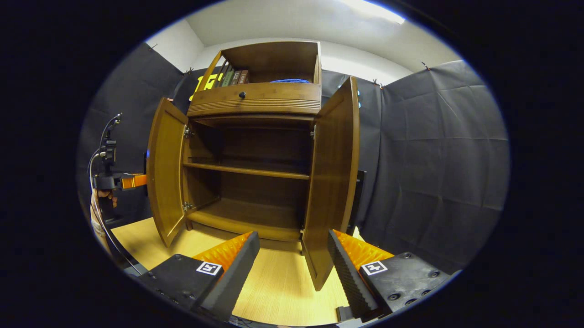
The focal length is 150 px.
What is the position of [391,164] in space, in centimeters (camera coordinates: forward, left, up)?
(89.3, -71.2, 2.8)

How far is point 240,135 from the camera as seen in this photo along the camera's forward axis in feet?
2.666

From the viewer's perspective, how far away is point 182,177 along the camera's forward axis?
49.0 centimetres

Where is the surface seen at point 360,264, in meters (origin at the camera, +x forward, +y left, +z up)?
(0.071, -0.045, -0.074)

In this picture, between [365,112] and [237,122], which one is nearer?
[237,122]

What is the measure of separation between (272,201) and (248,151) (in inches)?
14.62

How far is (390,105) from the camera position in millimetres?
884

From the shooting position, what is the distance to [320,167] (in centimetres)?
38.8

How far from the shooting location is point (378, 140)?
1.004 metres

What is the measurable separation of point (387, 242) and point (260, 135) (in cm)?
121.7

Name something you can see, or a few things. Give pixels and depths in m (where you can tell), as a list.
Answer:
- bare shelf (246, 171)
- brown wooden shoe cabinet (255, 98): 0.467 m

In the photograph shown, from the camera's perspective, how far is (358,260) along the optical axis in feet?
0.251

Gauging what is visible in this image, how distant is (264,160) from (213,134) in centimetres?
33.7

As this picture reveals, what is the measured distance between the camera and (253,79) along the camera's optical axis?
31.66 inches

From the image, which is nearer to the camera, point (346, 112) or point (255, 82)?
point (346, 112)

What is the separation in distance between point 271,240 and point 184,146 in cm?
61.3

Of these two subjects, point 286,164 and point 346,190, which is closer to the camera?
point 346,190

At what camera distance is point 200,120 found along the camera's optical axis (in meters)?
0.517
